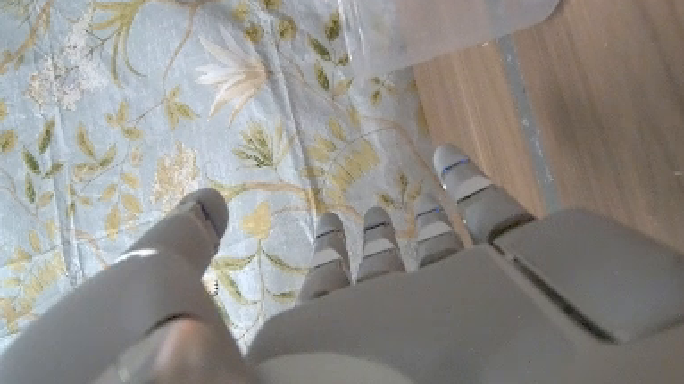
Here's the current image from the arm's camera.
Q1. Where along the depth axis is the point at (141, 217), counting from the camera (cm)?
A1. 49.5

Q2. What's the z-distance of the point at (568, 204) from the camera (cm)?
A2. 23.0

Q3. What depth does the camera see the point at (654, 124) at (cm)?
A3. 15.6

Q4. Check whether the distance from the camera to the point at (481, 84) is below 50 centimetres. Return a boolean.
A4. true

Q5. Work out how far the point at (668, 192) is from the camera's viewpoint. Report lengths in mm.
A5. 158

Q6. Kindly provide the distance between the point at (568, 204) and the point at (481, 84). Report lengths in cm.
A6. 11.3

